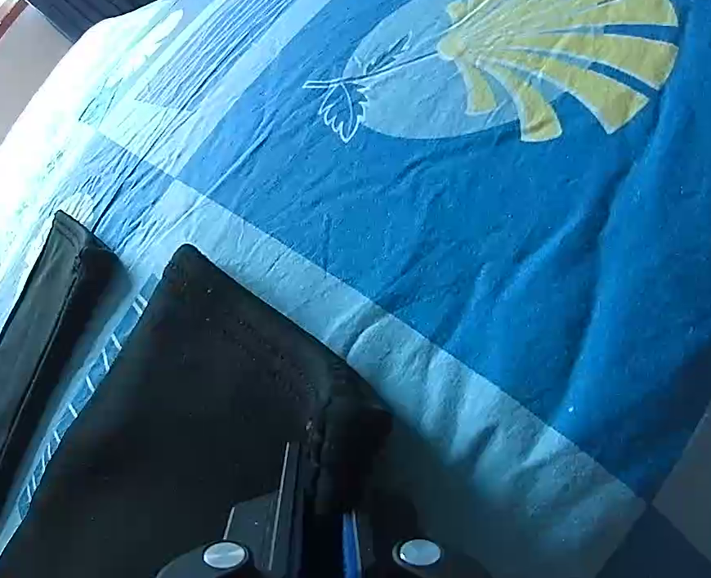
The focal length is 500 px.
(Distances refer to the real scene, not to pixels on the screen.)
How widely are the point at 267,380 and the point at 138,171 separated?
21.4 centimetres

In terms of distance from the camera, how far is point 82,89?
2.054 ft

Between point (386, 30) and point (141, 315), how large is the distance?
16.1cm

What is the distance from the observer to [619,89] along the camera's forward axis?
122 mm

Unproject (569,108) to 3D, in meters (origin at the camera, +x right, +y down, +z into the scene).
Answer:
(0.062, -0.053, 0.130)

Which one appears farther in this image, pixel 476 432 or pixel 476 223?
pixel 476 223

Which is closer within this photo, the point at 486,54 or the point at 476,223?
the point at 476,223

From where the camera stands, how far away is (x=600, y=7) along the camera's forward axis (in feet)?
0.465

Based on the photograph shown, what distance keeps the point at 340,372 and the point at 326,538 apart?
0.043 m

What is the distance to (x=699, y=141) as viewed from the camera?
0.102 meters

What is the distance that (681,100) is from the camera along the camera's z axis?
0.109m

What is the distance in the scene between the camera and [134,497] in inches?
5.62

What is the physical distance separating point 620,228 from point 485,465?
6.2 centimetres

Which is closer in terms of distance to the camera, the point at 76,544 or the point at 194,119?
the point at 76,544

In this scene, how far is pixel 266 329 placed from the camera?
0.140 meters

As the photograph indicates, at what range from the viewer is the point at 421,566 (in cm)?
7.0

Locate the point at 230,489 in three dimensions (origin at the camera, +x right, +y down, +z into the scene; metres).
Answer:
(-0.033, 0.053, 0.124)
